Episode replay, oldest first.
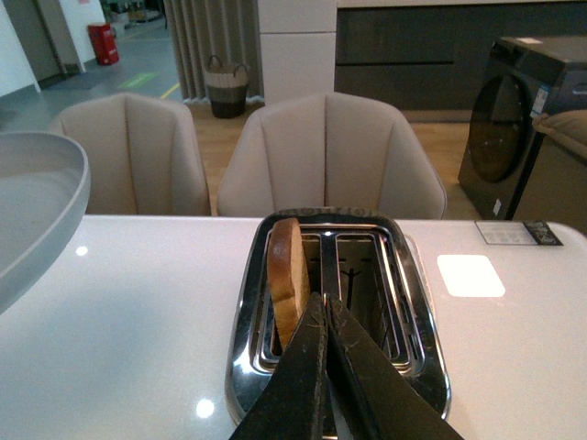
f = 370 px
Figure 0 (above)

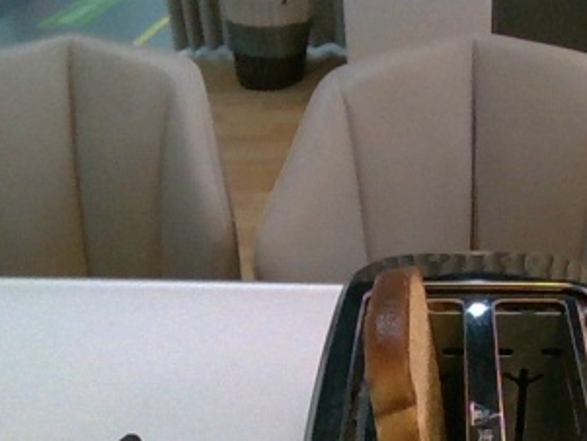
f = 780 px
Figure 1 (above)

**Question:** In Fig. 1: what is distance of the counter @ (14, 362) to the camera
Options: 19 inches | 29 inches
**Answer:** 29 inches

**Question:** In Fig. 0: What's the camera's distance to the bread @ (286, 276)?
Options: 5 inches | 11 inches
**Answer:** 11 inches

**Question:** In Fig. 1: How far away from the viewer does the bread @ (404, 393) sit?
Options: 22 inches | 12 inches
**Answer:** 12 inches

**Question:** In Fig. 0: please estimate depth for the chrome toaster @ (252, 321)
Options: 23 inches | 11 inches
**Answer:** 11 inches

